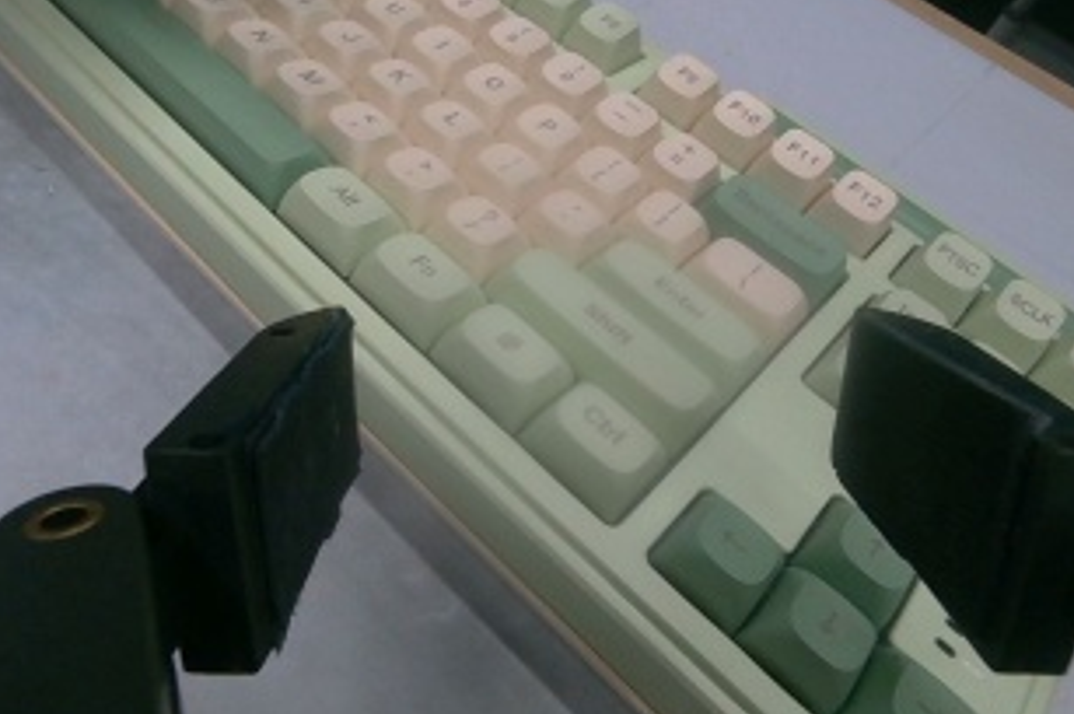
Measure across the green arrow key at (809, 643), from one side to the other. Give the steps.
True size ≈ 1.6 cm
Edge pixels: (780, 682), (841, 601)
Apparent size = √((841 - 780)² + (682 - 601)²) = 101 px
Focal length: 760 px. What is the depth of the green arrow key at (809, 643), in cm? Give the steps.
Distance = focal length · true size / apparent size = 760 · 1.6 / 101 = 12.0 cm
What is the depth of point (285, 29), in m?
0.192
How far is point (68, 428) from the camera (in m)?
0.139
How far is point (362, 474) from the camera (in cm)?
14.9
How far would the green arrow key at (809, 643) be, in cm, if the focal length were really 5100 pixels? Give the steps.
Distance = focal length · true size / apparent size = 5100 · 1.6 / 101 = 80.8 cm
